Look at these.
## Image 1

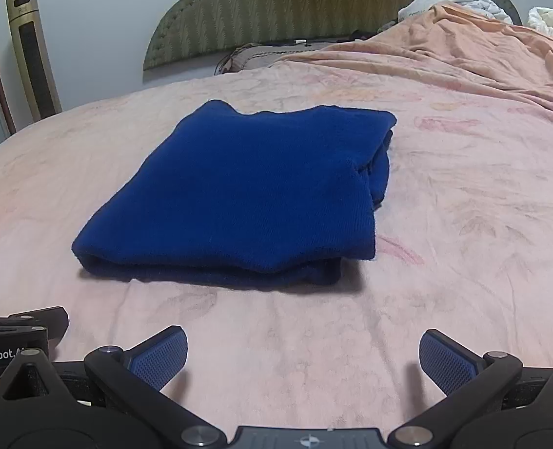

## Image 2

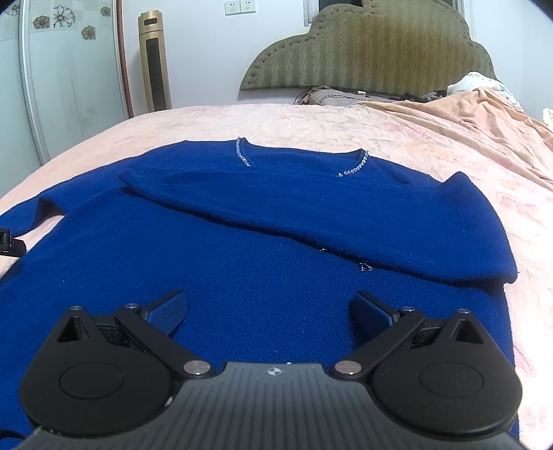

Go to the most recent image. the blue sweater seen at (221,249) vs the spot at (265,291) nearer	spot at (265,291)
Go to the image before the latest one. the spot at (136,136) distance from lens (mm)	489
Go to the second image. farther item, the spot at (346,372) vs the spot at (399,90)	spot at (399,90)
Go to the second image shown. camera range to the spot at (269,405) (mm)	45
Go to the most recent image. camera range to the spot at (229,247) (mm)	184
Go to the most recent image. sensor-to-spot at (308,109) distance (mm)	589
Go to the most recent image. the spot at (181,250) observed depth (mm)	182
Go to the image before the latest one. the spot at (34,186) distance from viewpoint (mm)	413
